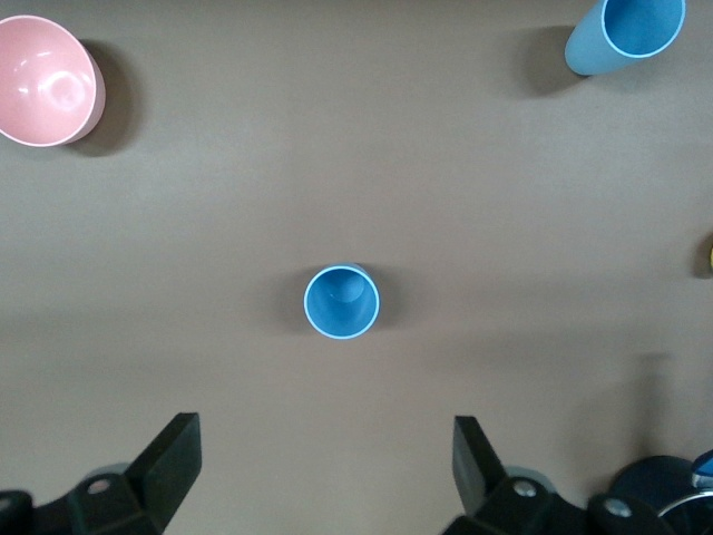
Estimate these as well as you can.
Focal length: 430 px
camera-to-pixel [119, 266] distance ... 0.553 m
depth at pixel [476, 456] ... 0.120 m
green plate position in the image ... Not in view
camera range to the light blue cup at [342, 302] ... 0.554 m
